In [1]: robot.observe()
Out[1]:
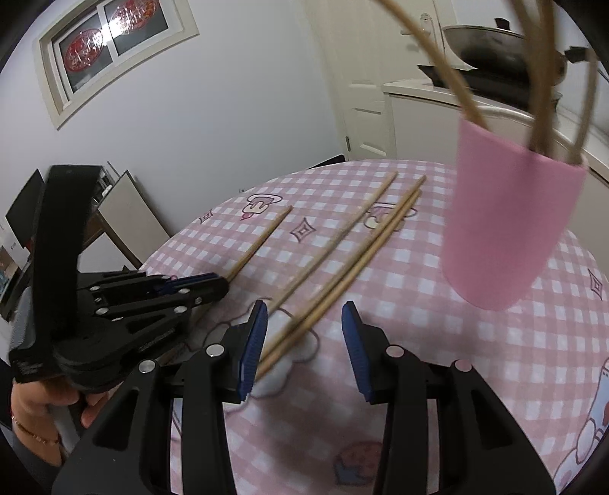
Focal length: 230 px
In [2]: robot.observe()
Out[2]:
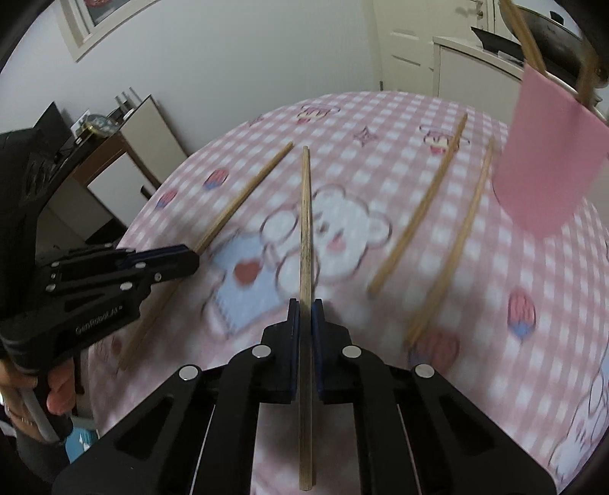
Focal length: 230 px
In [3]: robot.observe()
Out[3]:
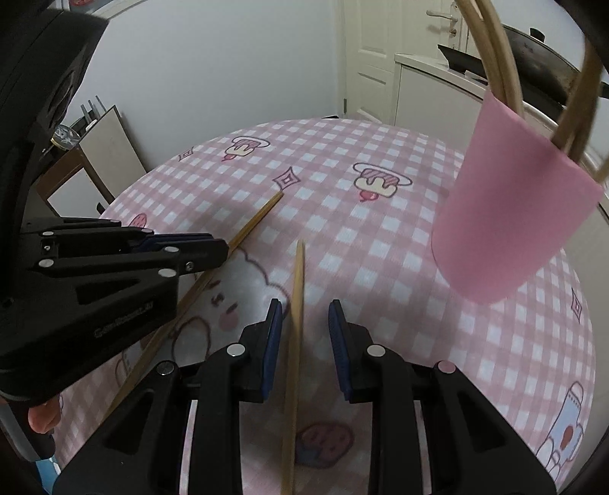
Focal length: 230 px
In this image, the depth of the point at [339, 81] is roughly 1264 mm.
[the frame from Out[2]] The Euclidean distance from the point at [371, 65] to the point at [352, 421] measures 1763 mm.
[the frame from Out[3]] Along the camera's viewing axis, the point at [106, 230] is 91 mm out.
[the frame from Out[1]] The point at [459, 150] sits 95 mm from the camera.
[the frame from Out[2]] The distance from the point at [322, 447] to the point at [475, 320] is 105 mm.
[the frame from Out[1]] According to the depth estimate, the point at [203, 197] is 1412 mm from the camera.
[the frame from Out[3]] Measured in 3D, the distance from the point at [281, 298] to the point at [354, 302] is 42 mm.
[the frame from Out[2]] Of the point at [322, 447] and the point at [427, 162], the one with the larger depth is the point at [427, 162].
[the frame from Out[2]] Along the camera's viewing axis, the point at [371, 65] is 1181 mm out.
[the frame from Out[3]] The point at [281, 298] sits 136 mm from the camera.
